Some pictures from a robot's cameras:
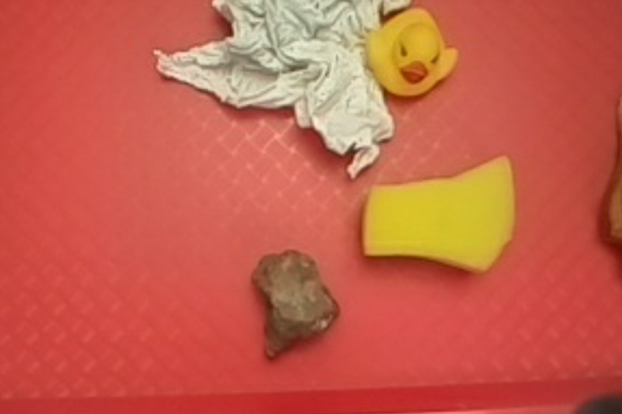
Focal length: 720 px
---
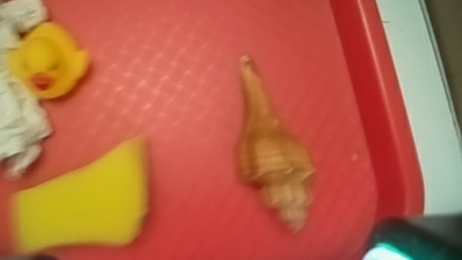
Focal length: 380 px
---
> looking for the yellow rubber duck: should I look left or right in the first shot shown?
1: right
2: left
1: right
